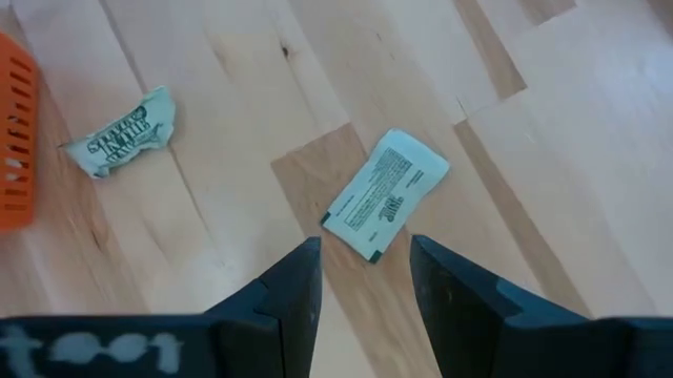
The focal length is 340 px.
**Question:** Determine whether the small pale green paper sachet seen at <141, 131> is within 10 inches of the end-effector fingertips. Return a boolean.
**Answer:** True

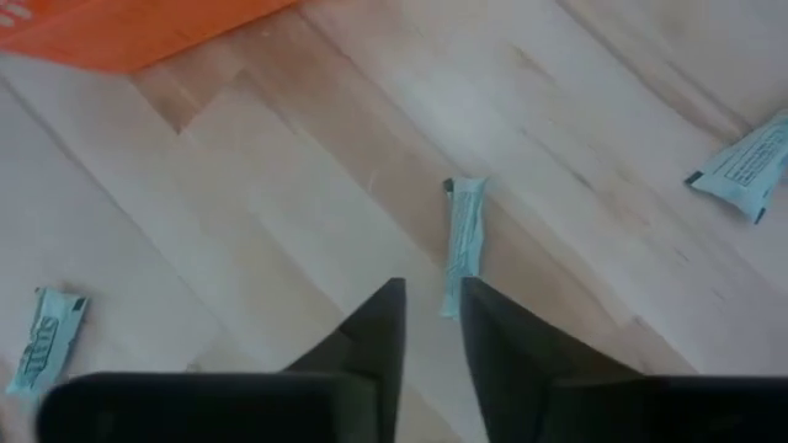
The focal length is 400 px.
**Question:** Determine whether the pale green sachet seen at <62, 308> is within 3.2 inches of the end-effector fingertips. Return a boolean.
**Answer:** False

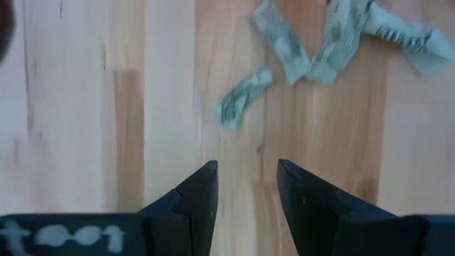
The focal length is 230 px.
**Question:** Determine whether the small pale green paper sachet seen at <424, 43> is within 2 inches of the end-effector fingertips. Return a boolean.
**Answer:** False

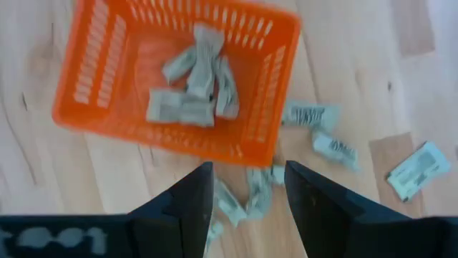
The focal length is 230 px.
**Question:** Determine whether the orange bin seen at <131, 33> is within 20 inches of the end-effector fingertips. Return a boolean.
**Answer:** True

